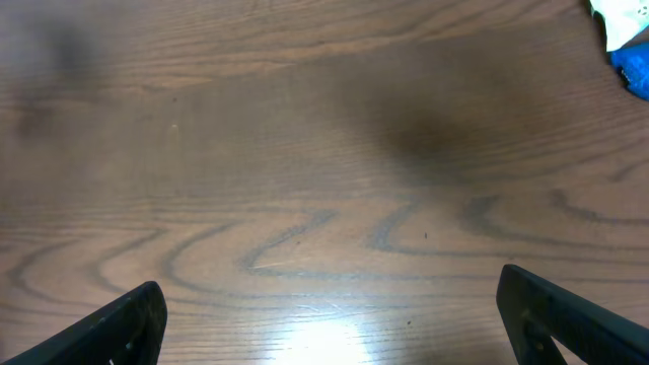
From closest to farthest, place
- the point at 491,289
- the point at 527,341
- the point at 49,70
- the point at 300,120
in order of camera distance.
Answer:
the point at 527,341
the point at 491,289
the point at 300,120
the point at 49,70

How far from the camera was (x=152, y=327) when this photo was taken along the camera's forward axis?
8.2 centimetres

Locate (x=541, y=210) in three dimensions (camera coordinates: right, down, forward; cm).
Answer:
(20.3, 2.7, 30.3)

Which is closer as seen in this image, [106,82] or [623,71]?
[623,71]

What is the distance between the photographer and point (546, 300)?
2.88 inches

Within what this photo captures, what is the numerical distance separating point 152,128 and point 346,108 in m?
0.241

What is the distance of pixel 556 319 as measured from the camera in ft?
0.228

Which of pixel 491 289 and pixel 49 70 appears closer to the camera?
pixel 491 289

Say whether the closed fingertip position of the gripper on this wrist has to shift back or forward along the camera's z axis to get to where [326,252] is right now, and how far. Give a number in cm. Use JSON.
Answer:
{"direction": "forward", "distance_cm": 23.8}

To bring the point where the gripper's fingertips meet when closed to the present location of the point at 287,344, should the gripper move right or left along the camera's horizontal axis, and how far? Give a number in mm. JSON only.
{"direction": "left", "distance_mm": 33}

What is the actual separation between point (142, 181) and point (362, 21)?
323 mm

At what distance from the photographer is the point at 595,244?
288mm

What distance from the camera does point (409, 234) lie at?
1.054 ft

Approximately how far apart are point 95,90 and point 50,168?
11.8cm

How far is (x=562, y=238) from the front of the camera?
294 mm

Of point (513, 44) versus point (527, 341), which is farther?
point (513, 44)

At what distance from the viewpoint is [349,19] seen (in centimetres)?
38.9

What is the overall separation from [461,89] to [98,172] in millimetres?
438

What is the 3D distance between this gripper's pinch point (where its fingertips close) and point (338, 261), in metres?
0.239

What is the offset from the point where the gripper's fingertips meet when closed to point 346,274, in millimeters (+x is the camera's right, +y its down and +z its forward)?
(25, 57, 230)

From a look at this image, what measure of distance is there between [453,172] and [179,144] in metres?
0.311

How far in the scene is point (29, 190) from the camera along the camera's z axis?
0.423 meters

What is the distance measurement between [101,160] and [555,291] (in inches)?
18.66

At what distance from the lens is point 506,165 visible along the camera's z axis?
317mm

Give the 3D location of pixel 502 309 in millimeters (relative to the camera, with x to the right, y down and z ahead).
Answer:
(50, 35, 90)

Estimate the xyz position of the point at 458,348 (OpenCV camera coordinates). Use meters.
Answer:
(0.123, 0.150, 0.292)

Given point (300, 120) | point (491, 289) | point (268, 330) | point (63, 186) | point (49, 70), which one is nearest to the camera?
point (491, 289)
